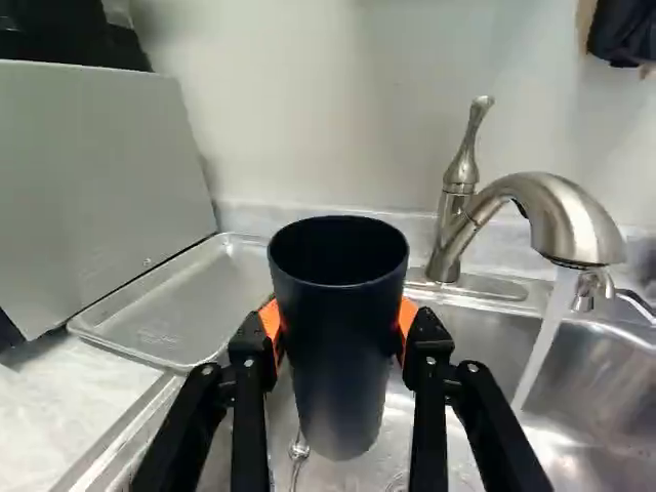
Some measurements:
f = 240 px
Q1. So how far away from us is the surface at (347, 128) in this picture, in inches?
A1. Approx. 17.6 in

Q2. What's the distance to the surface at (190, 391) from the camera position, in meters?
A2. Approx. 0.109 m

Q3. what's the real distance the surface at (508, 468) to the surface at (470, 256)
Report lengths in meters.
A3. Approx. 0.438 m

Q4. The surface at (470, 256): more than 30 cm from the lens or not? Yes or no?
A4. Yes

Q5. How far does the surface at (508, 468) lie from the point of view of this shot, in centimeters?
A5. Approx. 8.0 cm

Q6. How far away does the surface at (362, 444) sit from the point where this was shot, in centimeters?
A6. Approx. 17.8 cm

